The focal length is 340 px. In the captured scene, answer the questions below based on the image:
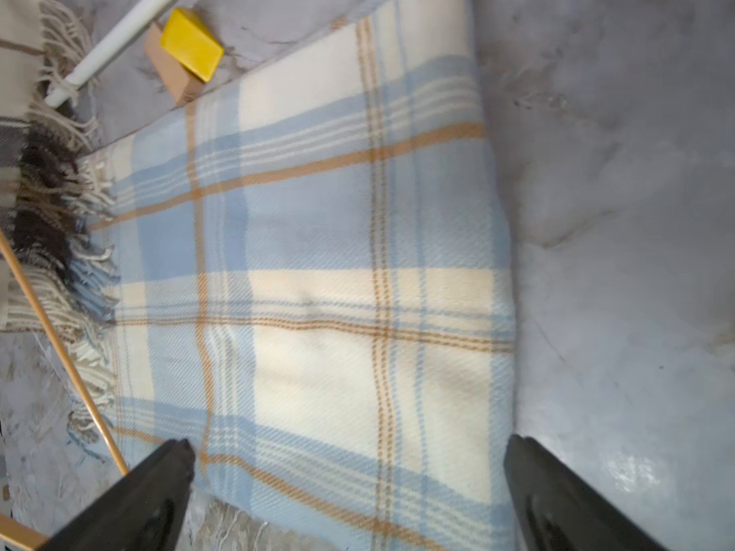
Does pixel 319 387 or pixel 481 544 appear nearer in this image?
pixel 481 544

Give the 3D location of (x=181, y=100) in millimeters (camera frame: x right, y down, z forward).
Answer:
(-154, -135, 265)

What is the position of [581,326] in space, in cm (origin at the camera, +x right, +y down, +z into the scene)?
(9.9, 2.2, 16.3)

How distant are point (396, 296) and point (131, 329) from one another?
278mm

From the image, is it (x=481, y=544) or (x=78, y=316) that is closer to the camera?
(x=481, y=544)

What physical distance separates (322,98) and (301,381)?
16.7 cm

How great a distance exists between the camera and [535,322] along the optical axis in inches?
6.76

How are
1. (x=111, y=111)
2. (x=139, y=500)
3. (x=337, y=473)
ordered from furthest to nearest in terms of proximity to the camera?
(x=111, y=111) → (x=337, y=473) → (x=139, y=500)

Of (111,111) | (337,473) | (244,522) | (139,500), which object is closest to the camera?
(139,500)

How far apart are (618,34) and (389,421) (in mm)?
204

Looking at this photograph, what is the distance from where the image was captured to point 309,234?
0.682 ft

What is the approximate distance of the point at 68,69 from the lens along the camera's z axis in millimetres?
348

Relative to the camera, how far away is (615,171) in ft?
0.496

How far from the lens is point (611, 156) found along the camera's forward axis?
0.151 metres

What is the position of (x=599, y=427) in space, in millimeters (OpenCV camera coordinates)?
(107, 65, 163)

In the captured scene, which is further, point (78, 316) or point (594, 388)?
point (78, 316)

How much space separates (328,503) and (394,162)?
0.195m

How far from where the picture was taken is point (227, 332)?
9.91 inches

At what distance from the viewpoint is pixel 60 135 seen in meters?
0.362

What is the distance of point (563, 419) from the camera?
0.169 metres

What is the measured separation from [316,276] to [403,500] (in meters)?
0.128

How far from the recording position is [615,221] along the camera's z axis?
153 millimetres

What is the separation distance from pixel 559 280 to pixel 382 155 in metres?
0.106
